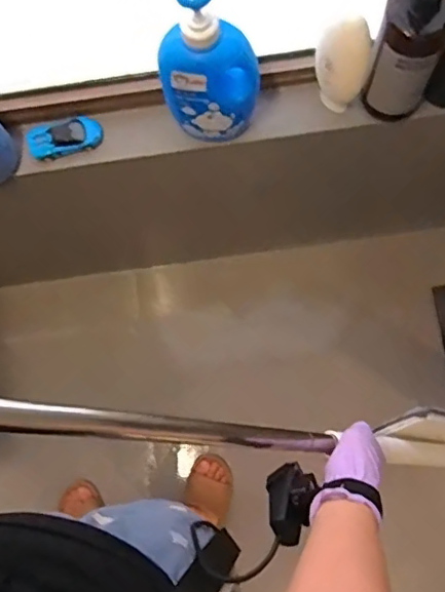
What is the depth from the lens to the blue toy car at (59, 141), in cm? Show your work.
Edge pixels: (26, 147), (102, 128)
Actual size across the line of sight ≈ 12.2 cm
Size in pixels = √((102 - 26)² + (147 - 128)²) = 78 px
Focal length ≈ 570 px
Depth = focal length · actual size / size in pixels = 570 · 12.2 / 78 = 89.2 cm
